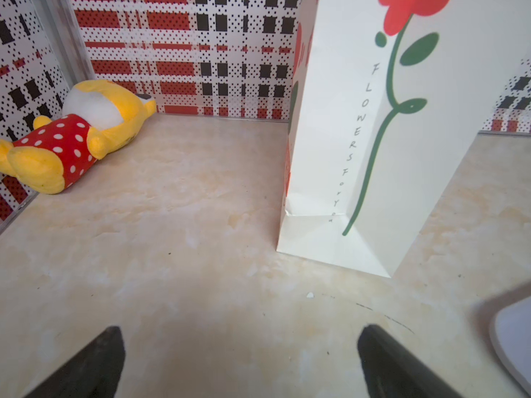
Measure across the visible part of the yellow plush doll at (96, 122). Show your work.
Actual size ≈ 19.6 cm
Edge pixels: (4, 172), (147, 95)
Size in pixels = sqrt((147 - 4)^2 + (172 - 95)^2) = 162 px
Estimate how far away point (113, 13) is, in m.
0.388
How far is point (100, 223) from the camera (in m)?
0.272
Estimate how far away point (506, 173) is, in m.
0.362
